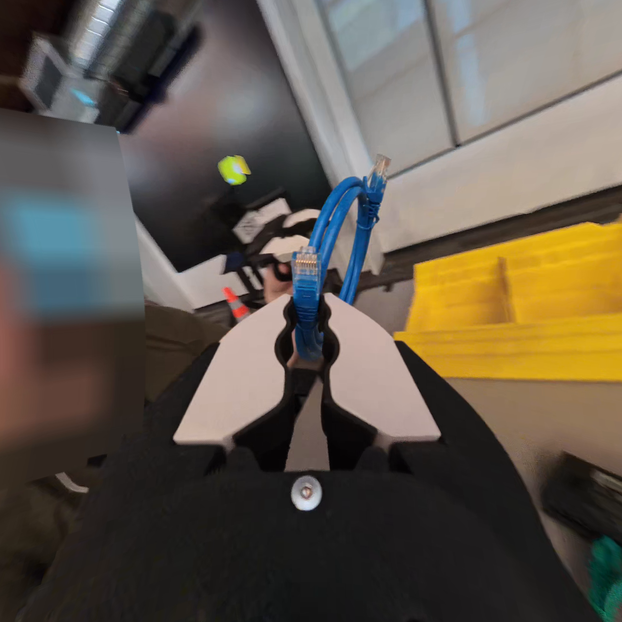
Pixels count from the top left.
Measured from the camera, the spot at pixel (194, 31) is 1.18 m away.
The spot at pixel (446, 273) and the spot at pixel (508, 15) differ in depth, and the closer of them is the spot at pixel (446, 273).
The image puts the spot at pixel (376, 106) at a depth of 2.32 m.
In camera coordinates, the spot at pixel (593, 121) has a depth of 1.85 m.
As far as I can tell, the spot at pixel (578, 383) is 0.30 m from the camera.
From the spot at pixel (578, 383) to the spot at pixel (508, 15) it is 2.78 m.
As the crow flies, the spot at pixel (334, 125) to the spot at pixel (446, 273) is 2.56 m.
